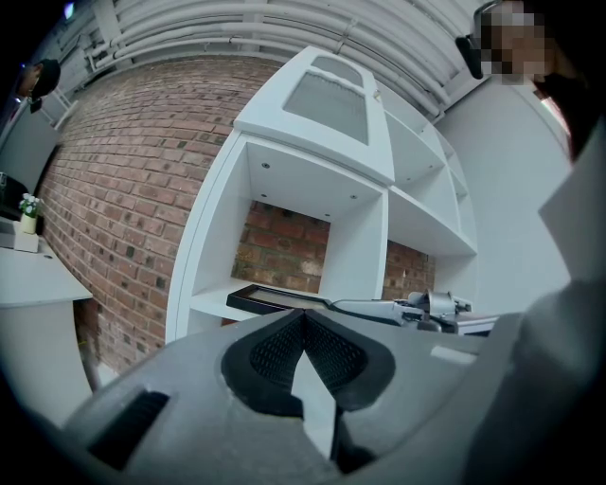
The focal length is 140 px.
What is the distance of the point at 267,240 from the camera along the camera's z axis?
1.524ft

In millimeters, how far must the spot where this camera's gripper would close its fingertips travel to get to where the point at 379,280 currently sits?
150

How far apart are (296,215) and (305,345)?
1.443ft

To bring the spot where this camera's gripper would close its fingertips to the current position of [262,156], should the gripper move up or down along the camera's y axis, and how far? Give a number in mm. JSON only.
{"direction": "up", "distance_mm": 193}

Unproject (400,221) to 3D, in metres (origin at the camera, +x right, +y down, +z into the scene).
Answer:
(0.272, -0.055, 0.355)

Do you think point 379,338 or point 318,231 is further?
point 318,231

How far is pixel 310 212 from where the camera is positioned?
408 millimetres

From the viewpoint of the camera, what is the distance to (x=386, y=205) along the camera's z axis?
23.8cm

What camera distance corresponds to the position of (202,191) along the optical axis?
6.15 inches

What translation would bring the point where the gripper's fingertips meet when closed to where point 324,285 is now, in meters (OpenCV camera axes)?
(0.051, 0.071, 0.272)

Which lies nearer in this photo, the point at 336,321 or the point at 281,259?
the point at 336,321

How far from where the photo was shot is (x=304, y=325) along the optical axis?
100 mm

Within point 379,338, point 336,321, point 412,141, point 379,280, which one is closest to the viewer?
point 379,338

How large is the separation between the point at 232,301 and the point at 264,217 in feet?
1.191

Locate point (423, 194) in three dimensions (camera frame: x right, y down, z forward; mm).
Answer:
(529, -203, 502)

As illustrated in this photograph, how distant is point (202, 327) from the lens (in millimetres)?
174

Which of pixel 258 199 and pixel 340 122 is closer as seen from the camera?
pixel 340 122

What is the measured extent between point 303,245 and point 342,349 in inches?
16.98

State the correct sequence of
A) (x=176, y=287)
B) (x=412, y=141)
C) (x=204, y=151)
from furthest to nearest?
(x=204, y=151) > (x=412, y=141) > (x=176, y=287)

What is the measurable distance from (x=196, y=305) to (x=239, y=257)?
0.308 metres

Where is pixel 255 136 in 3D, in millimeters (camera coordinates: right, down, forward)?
(-74, -161, 187)

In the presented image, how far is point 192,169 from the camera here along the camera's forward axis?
42.5 centimetres

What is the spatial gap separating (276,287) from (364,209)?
34.7cm

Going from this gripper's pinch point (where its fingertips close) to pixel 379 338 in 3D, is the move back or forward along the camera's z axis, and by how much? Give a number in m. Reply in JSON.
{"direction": "back", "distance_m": 0.050}

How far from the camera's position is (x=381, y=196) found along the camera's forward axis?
0.796 feet

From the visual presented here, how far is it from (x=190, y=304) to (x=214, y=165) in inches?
7.16

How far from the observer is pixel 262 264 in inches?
17.67
